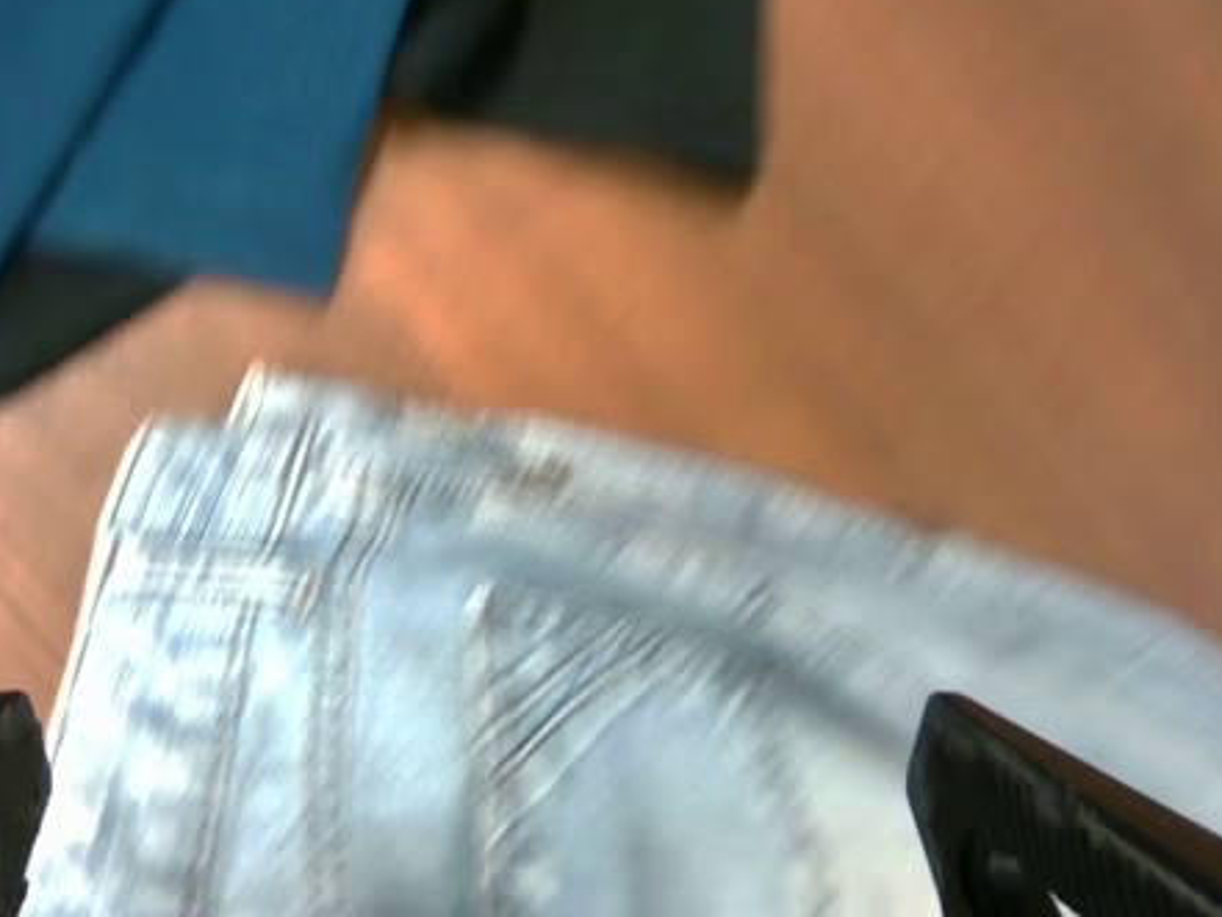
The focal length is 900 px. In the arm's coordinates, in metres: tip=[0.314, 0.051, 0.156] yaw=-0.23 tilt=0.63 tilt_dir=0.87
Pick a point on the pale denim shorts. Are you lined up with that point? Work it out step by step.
Pale denim shorts: pixel (505, 666)
Spot straight below the gripper: (294, 594)
Offset right in the picture ≈ 0.063 m
Offset up in the picture ≈ -0.022 m
Picture right, in the arm's axes = (cos(yaw), sin(yaw)) = (cos(-0.23), sin(-0.23)) = (0.974, -0.228)
Picture up, in the arm's axes = (-sin(yaw), cos(yaw)) = (0.228, 0.974)
Move = offset right · picture right + offset up · picture up = 0.063 · (0.974, -0.228) + (-0.022) · (0.228, 0.974) = (0.056, -0.036) m
New position = tip + move = (0.314, 0.051) + (0.056, -0.036) = (0.370, 0.015) m
Length of the move = √(0.056² + (-0.036)²) = 0.067 m
Lined up (within 0.02 m)? 0.067 ≥ 0.02, so no
